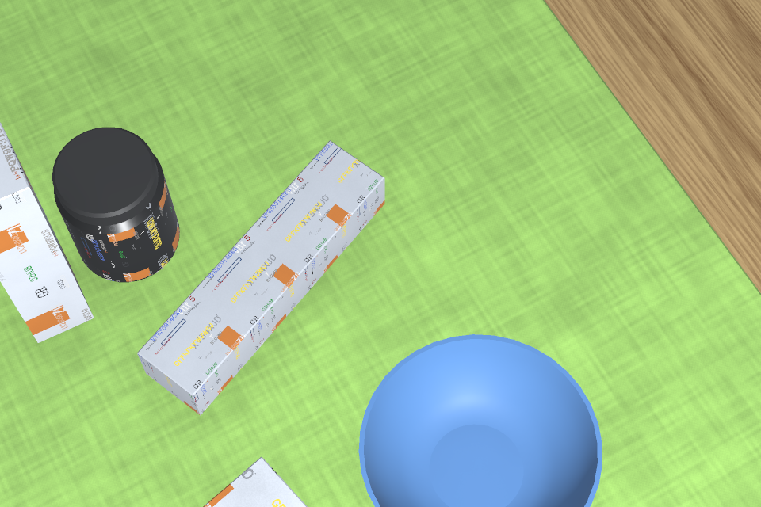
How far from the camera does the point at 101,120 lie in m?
1.022

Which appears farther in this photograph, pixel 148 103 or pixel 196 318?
pixel 148 103

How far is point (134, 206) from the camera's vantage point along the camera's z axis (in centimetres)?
88.2

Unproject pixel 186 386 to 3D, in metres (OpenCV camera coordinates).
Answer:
(-0.122, 0.084, 0.894)

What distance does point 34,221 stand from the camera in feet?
2.681

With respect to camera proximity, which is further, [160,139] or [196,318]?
[160,139]

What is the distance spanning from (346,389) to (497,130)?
223mm

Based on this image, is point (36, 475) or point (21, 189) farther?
point (36, 475)

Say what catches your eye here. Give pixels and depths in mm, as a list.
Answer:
- box (263, 277): 925 mm

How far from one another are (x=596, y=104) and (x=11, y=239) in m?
0.433

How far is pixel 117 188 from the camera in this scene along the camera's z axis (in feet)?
2.906

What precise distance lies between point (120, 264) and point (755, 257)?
1.102 m

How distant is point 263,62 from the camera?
1042mm

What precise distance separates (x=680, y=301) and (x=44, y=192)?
1.464ft

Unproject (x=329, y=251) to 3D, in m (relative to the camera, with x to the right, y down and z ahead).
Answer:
(-0.034, -0.001, 0.951)

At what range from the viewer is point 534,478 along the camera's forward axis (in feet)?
2.963

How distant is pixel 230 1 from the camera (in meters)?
1.065

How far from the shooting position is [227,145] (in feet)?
3.324
